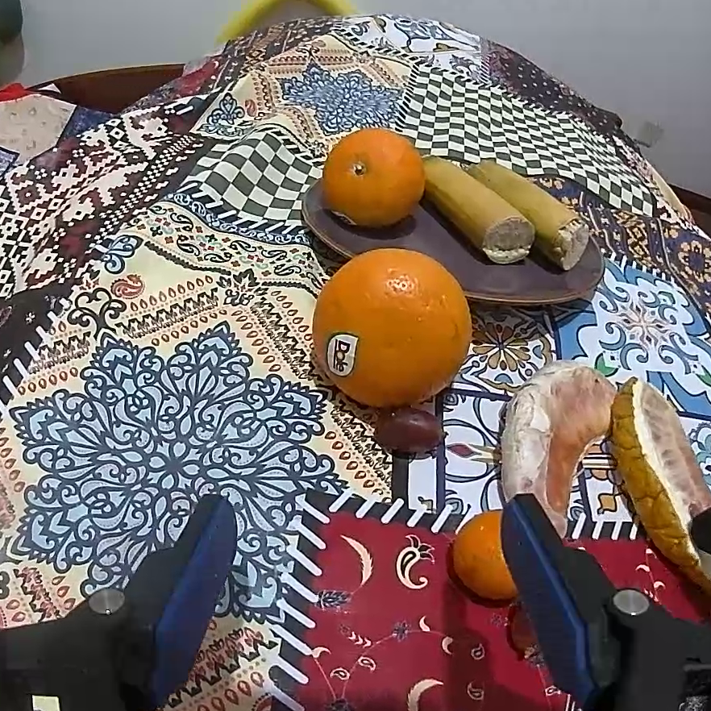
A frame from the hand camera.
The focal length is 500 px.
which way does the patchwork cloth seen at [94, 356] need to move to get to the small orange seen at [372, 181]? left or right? right
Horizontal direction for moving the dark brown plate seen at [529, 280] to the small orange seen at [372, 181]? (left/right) left
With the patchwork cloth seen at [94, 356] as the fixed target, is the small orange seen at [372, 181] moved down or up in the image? down
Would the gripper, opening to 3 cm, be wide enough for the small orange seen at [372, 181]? no
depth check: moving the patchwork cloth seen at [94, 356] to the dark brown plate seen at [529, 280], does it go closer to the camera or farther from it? farther
